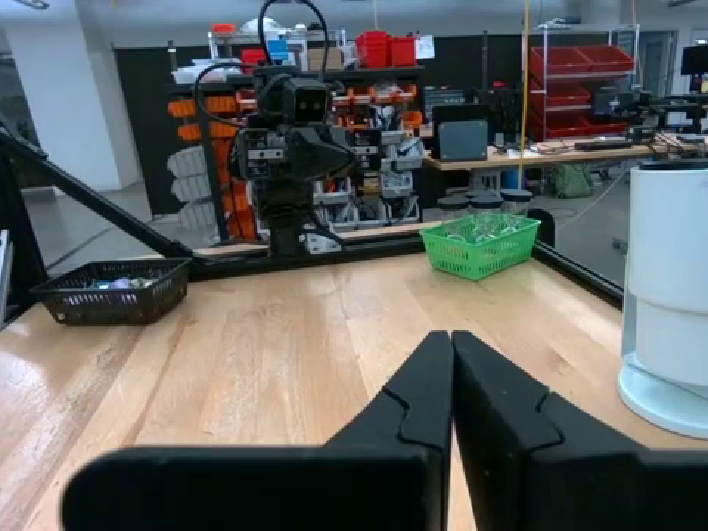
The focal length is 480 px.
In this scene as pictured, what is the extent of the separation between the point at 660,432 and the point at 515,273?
34.2 cm

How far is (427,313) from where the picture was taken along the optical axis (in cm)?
56.1

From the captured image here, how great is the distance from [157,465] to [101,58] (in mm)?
4916

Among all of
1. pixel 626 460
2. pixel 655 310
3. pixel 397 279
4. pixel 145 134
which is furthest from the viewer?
pixel 145 134

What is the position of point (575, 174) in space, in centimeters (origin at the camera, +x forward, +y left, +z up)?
(386.6, -185.4, 75.7)

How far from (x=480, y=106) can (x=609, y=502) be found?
242.0 cm

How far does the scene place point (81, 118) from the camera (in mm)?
4192

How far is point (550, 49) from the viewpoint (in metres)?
3.751

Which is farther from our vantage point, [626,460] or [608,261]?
[608,261]

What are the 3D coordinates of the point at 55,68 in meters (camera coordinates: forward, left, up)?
(4.092, 2.356, 1.564)

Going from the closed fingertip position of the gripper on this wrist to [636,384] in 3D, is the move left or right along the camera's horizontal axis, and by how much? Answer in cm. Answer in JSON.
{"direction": "right", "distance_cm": 20.9}

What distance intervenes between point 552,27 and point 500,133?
1898mm

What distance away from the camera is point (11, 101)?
165.51 inches

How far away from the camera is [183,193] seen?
268.4cm

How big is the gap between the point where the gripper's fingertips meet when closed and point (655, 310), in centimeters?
28.3

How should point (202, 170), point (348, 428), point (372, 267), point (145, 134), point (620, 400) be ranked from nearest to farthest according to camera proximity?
point (348, 428), point (620, 400), point (372, 267), point (202, 170), point (145, 134)

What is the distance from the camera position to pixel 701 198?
0.897ft

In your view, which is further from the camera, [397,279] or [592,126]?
[592,126]

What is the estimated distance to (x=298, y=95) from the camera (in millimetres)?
577

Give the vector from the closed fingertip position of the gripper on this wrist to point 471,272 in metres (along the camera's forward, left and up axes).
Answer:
(0.530, -0.137, 0.011)

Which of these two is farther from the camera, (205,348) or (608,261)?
(608,261)

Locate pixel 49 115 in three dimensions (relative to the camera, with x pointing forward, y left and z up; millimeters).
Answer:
(4169, 2448, 1211)

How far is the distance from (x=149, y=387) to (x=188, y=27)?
414.6 cm

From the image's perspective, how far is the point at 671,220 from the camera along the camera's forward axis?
290 mm

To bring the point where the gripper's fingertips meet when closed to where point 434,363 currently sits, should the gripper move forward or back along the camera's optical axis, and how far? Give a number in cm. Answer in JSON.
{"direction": "back", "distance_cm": 2.3}

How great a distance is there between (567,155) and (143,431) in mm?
2350

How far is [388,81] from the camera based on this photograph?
2.260 metres
